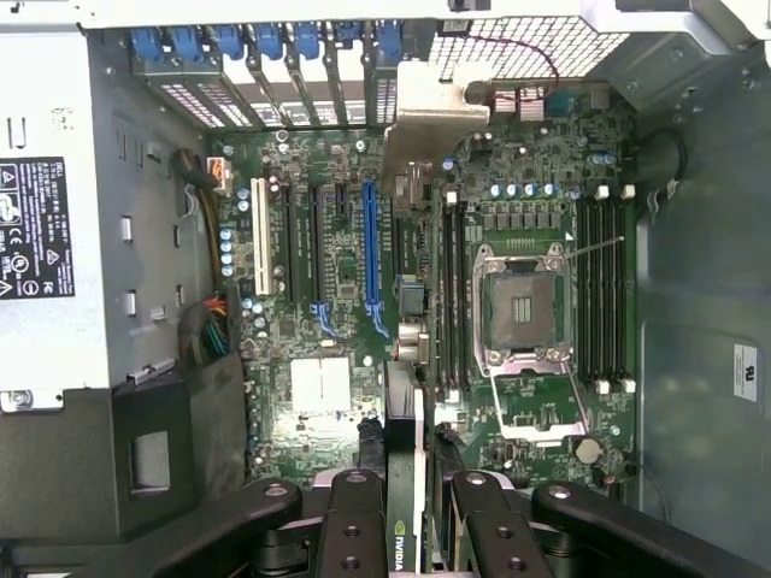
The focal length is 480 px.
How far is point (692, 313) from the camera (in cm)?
30.5
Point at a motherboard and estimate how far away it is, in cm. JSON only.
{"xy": [499, 285], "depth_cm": 36.5}
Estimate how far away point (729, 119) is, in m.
0.262
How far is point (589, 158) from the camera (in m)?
0.362
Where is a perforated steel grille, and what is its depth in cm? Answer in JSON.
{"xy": [576, 48], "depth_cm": 27.5}
